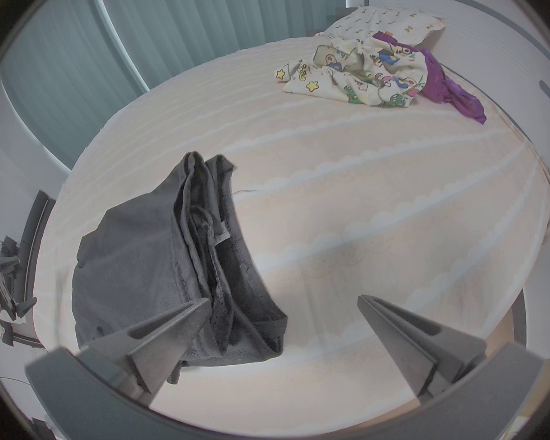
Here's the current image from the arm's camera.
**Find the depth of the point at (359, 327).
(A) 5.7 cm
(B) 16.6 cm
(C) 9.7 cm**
C

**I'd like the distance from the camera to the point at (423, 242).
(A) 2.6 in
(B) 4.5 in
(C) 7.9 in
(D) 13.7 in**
B

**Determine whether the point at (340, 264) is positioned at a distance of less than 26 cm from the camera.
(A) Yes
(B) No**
A

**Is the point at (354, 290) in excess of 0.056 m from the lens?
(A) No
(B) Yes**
B

